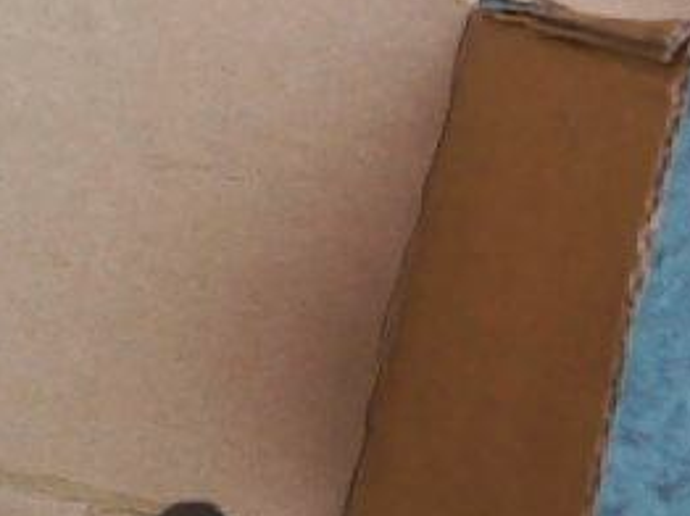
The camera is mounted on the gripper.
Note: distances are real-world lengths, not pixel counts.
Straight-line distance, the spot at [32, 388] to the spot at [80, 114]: 0.05 m.
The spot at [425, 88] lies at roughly 0.22 m from the camera.
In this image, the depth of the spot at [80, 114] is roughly 0.22 m.
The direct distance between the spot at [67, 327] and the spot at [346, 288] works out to 0.05 m.
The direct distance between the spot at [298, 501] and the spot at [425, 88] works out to 0.07 m.
